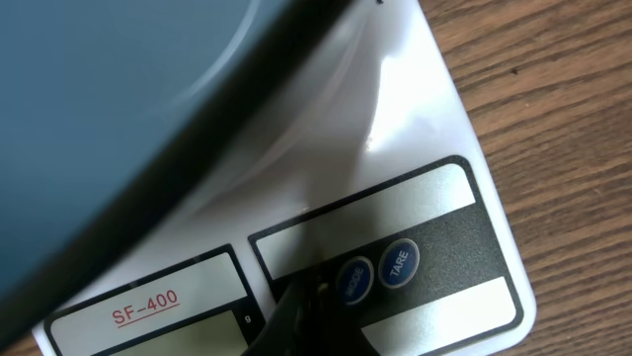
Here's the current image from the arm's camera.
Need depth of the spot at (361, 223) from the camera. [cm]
Roughly 9.6cm.
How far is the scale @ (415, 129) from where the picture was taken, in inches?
Roughly 3.7in.
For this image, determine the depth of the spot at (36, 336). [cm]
Roughly 10.4cm.
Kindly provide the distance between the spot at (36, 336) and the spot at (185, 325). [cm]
Roughly 5.0cm.
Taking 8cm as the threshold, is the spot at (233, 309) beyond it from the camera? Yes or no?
Yes.
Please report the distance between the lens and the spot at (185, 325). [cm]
Roughly 10.2cm.
